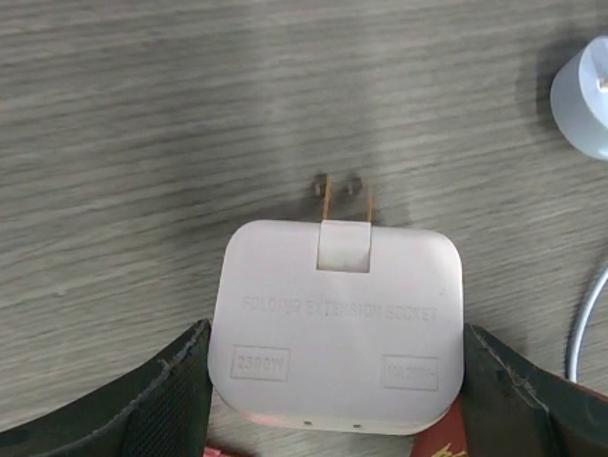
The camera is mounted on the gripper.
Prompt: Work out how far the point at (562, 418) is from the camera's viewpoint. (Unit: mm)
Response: 78 mm.

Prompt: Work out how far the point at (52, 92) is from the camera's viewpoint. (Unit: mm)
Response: 153 mm.

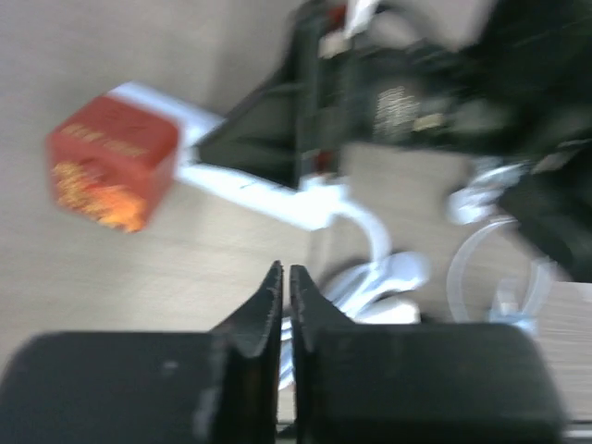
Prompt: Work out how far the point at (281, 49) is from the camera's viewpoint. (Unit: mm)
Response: 305 mm.

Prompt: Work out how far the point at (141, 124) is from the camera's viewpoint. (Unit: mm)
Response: 212 mm.

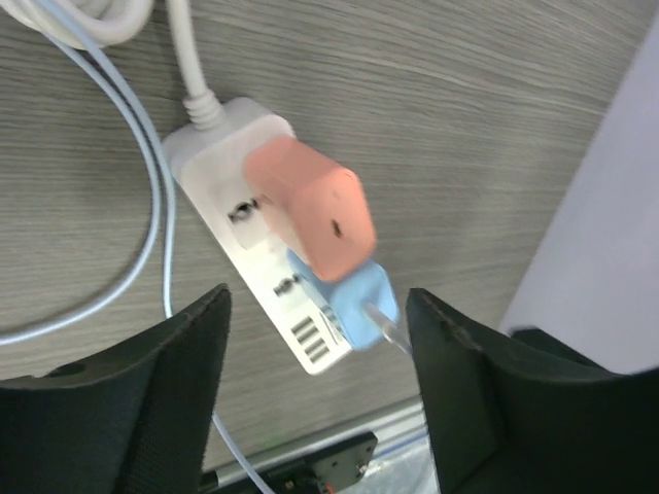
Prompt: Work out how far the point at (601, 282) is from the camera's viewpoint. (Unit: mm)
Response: 402 mm.

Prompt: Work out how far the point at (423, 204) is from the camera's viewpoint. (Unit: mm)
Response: 272 mm.

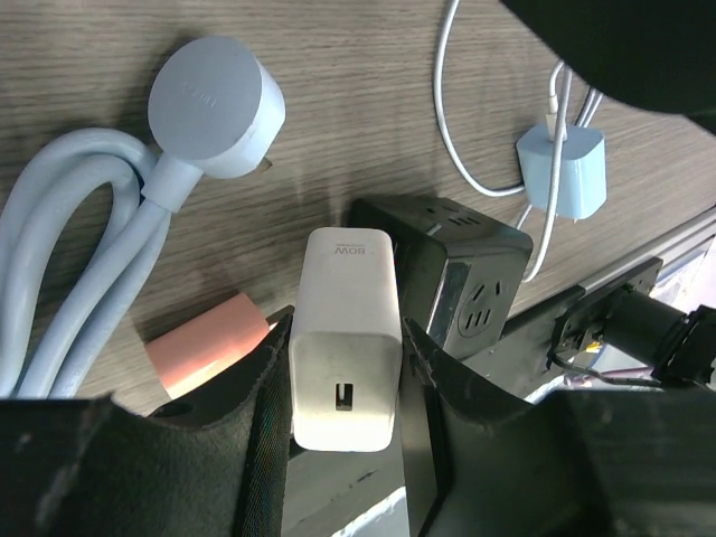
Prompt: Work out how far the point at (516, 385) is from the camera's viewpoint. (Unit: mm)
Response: 406 mm.

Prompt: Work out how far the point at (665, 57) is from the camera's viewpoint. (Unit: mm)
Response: 61 mm.

